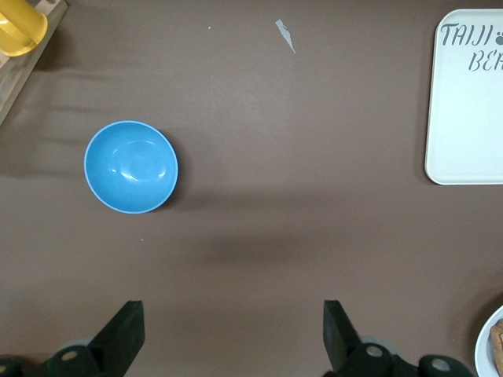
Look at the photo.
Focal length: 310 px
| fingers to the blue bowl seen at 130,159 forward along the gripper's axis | 31.8 cm. |
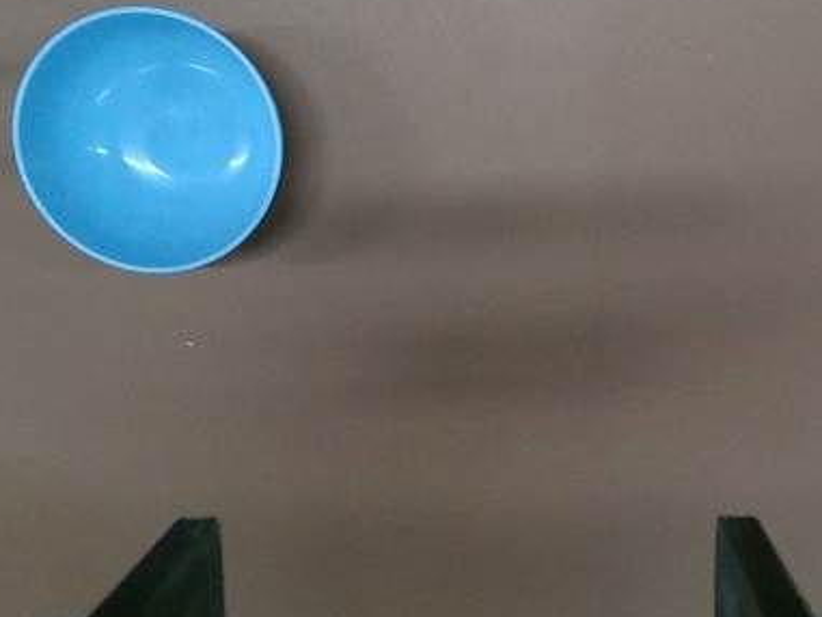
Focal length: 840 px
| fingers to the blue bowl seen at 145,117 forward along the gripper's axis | 30.1 cm. |
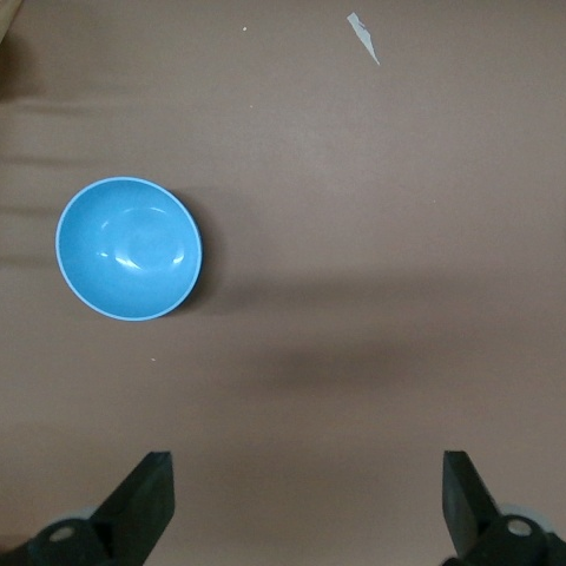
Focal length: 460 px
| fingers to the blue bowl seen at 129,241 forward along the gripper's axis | 30.6 cm. |
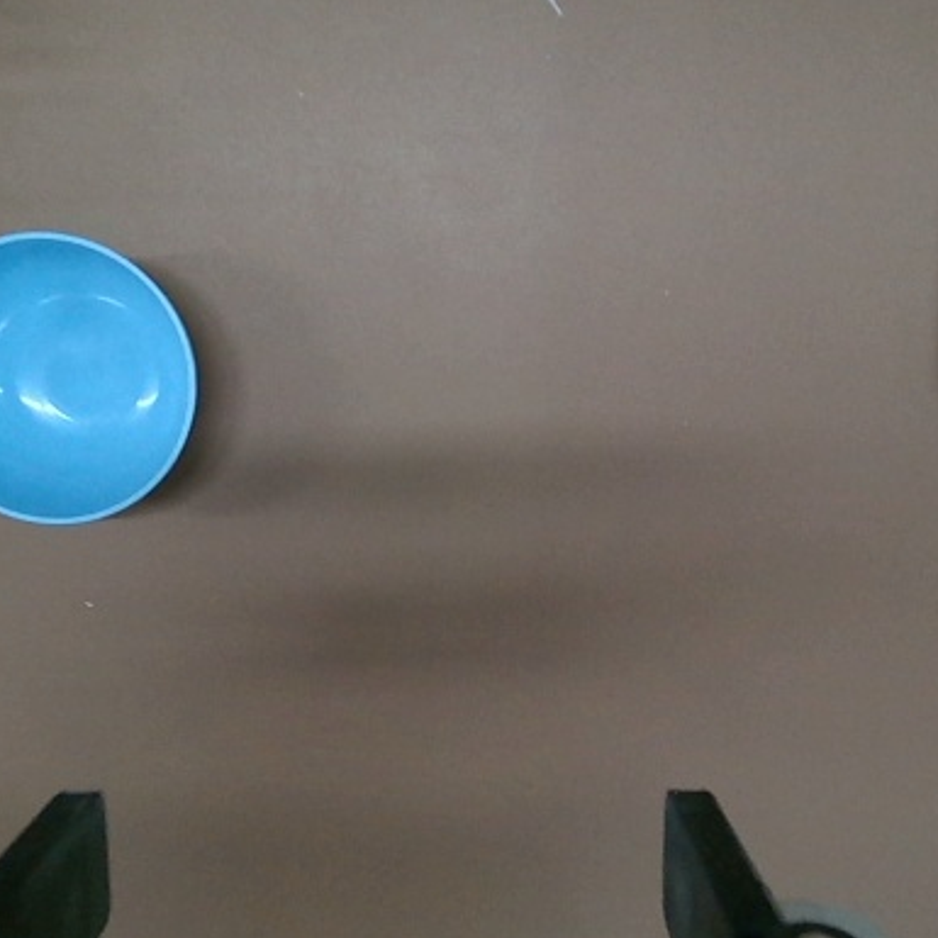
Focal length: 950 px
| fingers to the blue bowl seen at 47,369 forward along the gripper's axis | 31.5 cm. |
